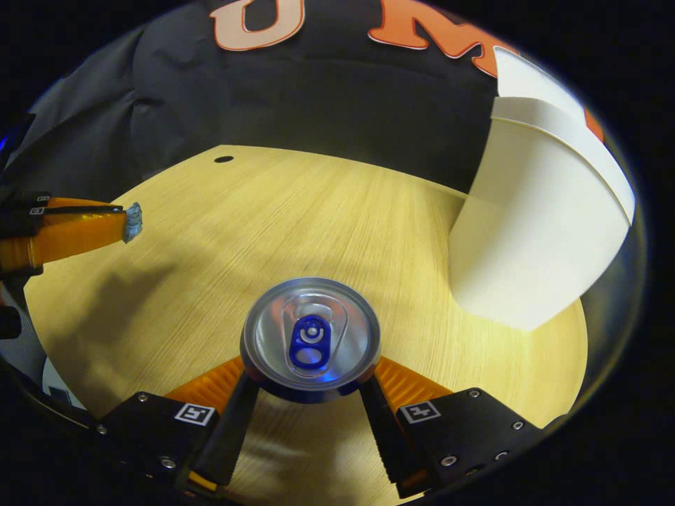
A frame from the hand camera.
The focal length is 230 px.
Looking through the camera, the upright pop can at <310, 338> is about 8.7 cm away.
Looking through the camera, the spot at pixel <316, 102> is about 42.2 cm away.
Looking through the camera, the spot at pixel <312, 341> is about 8.7 cm away.
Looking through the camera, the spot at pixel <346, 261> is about 27.5 cm away.
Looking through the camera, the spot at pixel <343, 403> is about 15.0 cm away.
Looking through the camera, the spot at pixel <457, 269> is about 26.8 cm away.
